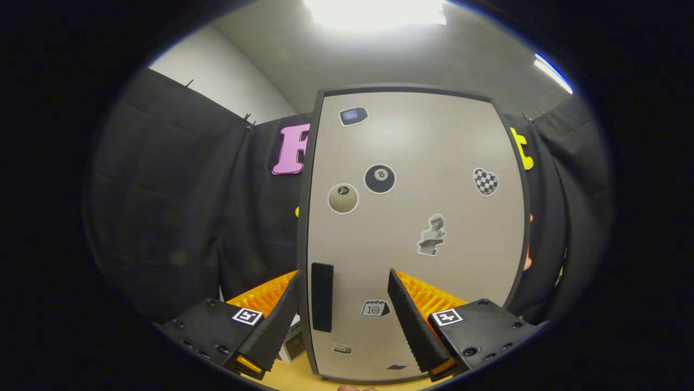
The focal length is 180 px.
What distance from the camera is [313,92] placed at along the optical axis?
1.704 meters

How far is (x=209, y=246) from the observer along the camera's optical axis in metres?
0.630

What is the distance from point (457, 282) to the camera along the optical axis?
203mm

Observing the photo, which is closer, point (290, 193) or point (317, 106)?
point (317, 106)

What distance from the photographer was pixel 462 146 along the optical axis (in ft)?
0.774

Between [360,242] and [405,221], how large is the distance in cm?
7.1

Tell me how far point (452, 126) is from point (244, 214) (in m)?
0.855

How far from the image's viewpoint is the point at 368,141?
0.267 metres

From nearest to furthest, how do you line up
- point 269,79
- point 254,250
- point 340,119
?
point 340,119, point 254,250, point 269,79

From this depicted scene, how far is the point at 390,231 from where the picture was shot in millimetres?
238

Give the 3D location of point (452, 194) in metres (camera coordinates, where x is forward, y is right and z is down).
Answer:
(0.229, 0.147, -0.013)

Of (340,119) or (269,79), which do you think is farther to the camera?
(269,79)

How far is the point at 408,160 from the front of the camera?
0.250 m

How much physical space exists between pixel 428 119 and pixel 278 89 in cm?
221.8

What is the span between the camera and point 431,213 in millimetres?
231

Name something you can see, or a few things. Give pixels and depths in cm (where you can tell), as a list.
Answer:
- worktop (293, 377)
- black booth wall (179, 217)
- shoe cabinet door (412, 217): 23.6 cm

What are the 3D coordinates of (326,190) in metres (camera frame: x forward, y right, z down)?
(0.266, -0.038, -0.020)

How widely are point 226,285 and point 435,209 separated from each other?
992 millimetres
